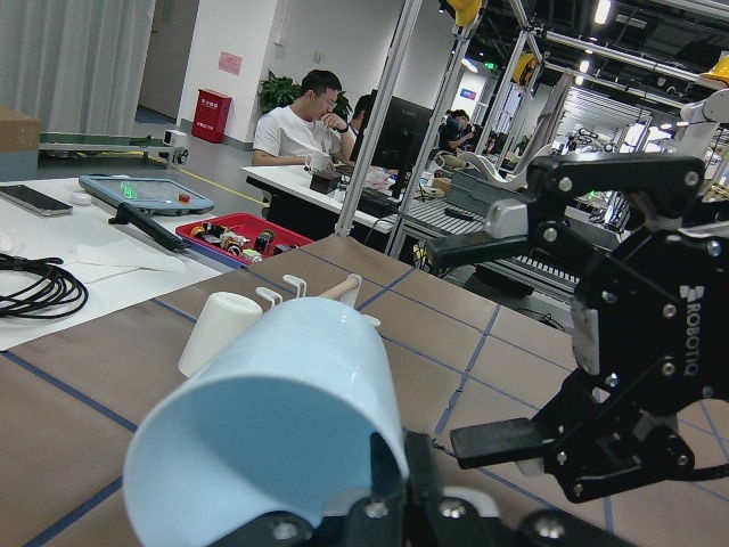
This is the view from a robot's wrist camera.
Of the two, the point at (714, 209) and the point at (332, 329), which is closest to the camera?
the point at (332, 329)
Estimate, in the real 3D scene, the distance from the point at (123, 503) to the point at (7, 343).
~40.5 centimetres
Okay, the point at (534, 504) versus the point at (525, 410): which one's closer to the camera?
the point at (534, 504)
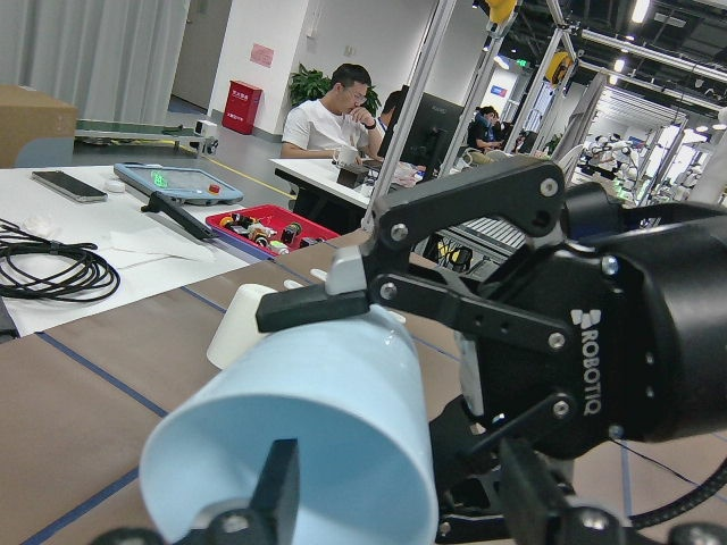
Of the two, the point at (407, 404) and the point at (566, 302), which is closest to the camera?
the point at (407, 404)
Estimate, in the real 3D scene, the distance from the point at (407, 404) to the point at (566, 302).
~6.7 centimetres
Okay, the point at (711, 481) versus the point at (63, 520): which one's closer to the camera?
the point at (711, 481)
